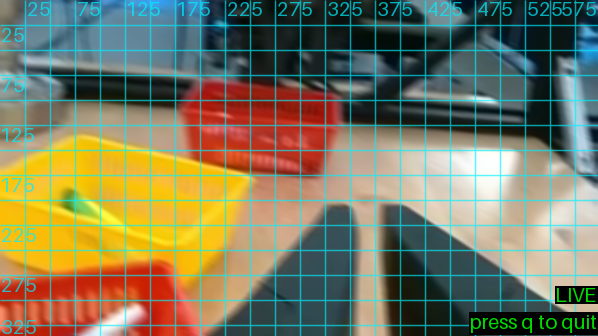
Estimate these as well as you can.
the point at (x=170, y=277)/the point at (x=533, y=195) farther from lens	point at (x=533, y=195)
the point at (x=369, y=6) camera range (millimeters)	604
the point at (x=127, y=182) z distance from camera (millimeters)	492
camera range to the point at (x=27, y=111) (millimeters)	637
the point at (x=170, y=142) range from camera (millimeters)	666
